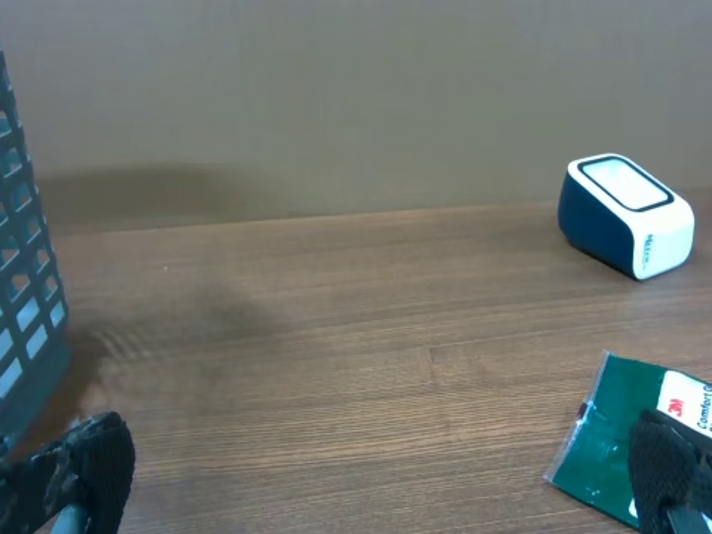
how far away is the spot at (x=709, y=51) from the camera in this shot 0.551 m
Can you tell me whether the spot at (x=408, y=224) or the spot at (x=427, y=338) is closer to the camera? the spot at (x=427, y=338)
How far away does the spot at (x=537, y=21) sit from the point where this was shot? 0.529 m
